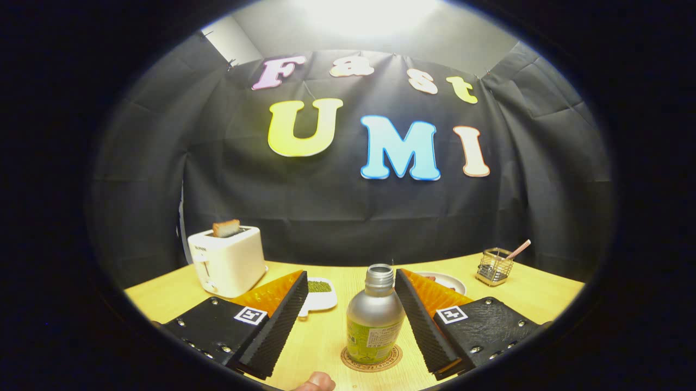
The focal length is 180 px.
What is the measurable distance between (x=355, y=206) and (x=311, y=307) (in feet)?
1.322

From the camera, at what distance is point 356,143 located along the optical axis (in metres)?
0.607

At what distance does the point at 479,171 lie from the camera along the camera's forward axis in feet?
2.160

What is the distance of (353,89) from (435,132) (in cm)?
40.9

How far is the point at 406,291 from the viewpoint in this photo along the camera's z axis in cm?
10.9

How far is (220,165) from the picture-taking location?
0.561 meters

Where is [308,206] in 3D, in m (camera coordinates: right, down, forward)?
(-0.151, 0.014, 0.589)

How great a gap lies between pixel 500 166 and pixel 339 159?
81.7 centimetres

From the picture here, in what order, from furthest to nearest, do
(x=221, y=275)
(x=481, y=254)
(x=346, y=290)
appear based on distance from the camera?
(x=481, y=254), (x=346, y=290), (x=221, y=275)

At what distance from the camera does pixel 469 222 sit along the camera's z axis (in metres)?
0.642

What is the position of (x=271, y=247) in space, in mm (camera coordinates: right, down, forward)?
(-294, 188, 578)

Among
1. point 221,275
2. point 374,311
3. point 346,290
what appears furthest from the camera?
point 346,290

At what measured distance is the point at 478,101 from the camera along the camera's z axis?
0.698 metres

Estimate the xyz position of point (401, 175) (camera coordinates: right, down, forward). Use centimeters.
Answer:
(17.3, -11.0, 61.6)

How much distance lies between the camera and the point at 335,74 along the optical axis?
62.9 centimetres

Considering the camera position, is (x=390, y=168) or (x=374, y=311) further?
(x=390, y=168)

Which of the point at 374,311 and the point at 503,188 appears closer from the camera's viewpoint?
the point at 374,311

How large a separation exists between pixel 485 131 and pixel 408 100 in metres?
0.469

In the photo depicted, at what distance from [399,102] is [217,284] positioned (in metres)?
0.923

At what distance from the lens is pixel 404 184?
2.028 feet

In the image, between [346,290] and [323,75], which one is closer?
[346,290]

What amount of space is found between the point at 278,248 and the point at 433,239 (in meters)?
0.580

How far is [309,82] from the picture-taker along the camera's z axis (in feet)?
2.016
